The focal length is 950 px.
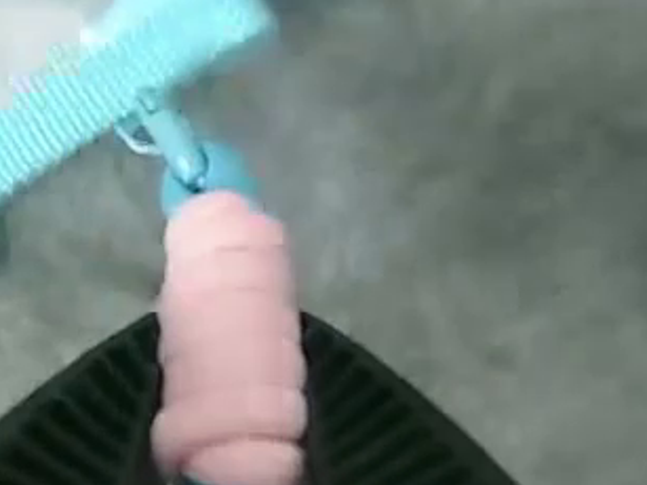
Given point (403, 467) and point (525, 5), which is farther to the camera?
point (525, 5)

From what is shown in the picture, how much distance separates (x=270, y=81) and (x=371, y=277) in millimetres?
44

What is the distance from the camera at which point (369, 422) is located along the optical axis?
0.364 ft

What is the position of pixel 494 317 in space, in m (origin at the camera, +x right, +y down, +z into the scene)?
(0.034, 0.015, 0.192)

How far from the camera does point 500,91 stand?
0.590 ft

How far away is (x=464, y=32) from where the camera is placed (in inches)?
6.95

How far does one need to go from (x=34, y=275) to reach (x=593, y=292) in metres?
0.110

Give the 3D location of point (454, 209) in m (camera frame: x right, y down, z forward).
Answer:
(0.025, -0.006, 0.186)

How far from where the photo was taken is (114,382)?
0.375 ft

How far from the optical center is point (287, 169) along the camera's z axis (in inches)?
7.18

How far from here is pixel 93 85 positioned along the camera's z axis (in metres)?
0.142

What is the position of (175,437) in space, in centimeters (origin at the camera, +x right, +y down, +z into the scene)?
(-1.7, 2.2, 11.0)

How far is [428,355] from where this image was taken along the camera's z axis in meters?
0.193

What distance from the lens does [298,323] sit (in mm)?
127

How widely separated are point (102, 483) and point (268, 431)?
0.067ft

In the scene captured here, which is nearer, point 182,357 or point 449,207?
point 182,357

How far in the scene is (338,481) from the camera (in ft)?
0.334

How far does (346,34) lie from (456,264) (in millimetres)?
50

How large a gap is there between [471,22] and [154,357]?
9.3cm

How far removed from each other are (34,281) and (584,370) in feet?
0.365
